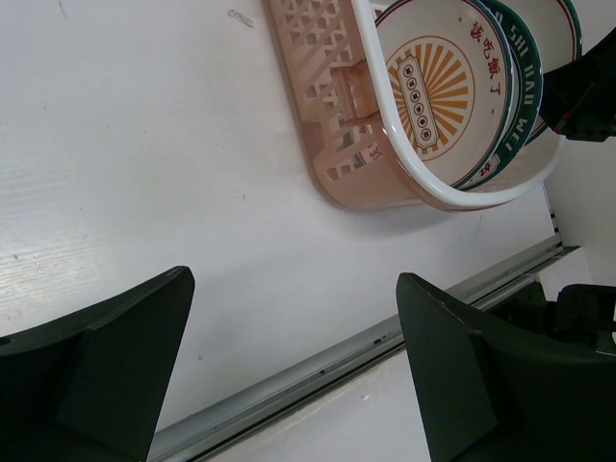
Need depth of the spot at pixel x=496, y=36 from the camera.
A) 19 centimeters
B) 48 centimeters
C) 12 centimeters
D) 31 centimeters
D)
Depth order question: does the spot at pixel x=90, y=411 come after the spot at pixel x=82, y=133 going away from the camera?
A) Yes
B) No
B)
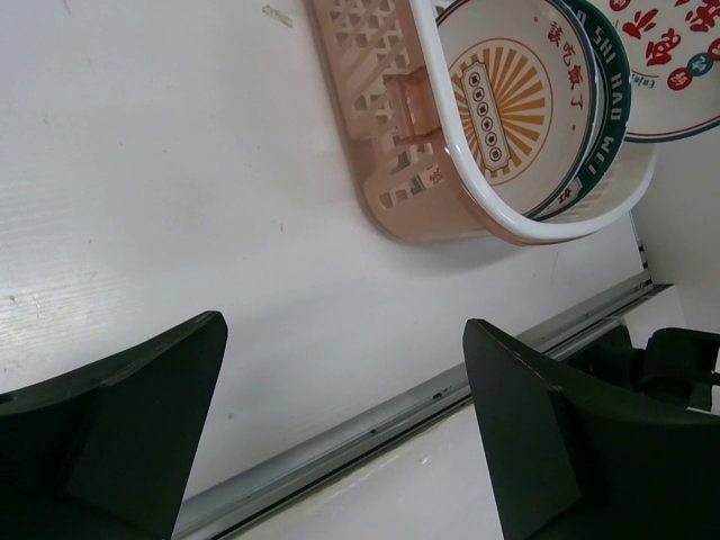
Need depth of the spot at pixel x=540, y=406 from the camera.
A) 9 centimeters
B) 3 centimeters
C) 5 centimeters
A)
Depth order question: does the spot at pixel x=628, y=270 come after the spot at pixel x=476, y=262 going away from the camera?
A) No
B) Yes
B)
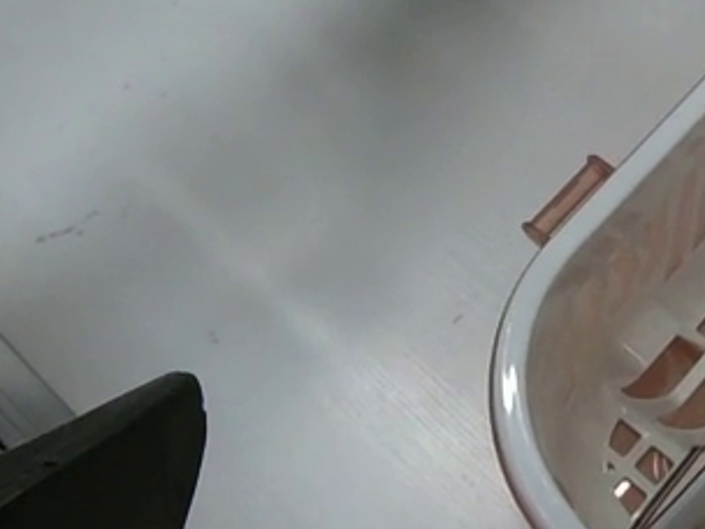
Need depth of the spot at pixel x=307, y=274 from the camera.
A) 169 centimeters
B) 96 centimeters
C) 55 centimeters
C)
Depth order question: does the spot at pixel x=390, y=499 come after the spot at pixel x=80, y=520 going away from the camera?
A) No
B) Yes
B)
